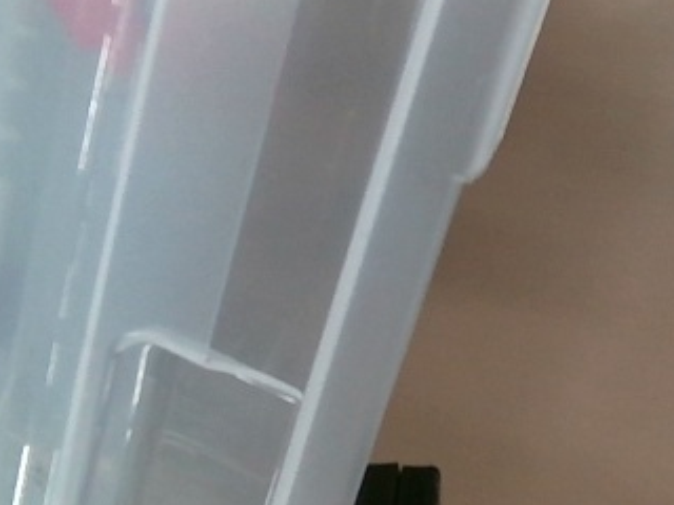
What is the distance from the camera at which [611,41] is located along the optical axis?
26.6cm

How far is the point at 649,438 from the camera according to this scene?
299 mm

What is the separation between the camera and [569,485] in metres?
0.316

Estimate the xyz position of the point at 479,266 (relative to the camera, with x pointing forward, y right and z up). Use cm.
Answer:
(30.4, 5.4, -0.5)

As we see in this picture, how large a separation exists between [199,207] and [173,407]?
58mm

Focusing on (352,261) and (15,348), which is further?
(15,348)

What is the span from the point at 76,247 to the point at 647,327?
7.64 inches

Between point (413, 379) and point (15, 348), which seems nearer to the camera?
point (15, 348)

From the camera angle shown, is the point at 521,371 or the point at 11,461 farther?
the point at 521,371

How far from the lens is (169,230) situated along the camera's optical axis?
0.230m

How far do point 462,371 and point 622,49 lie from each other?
13.6 cm

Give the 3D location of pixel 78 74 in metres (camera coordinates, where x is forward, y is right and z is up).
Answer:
(0.234, -0.070, 0.049)

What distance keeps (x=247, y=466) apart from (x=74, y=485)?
0.052m

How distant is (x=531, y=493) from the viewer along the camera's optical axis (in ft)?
1.057

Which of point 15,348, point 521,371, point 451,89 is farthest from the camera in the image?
point 521,371

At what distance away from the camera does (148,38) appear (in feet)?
0.727

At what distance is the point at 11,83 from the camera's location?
0.237 m

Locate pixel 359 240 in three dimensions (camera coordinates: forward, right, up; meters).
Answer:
(0.155, 0.005, 0.002)

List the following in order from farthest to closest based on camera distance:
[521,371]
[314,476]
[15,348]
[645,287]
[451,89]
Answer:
[521,371] > [645,287] > [15,348] > [314,476] > [451,89]

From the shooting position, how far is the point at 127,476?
244mm

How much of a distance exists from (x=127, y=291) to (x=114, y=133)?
0.144ft

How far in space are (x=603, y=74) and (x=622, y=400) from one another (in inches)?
4.82

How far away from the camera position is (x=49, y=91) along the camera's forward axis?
0.237 metres
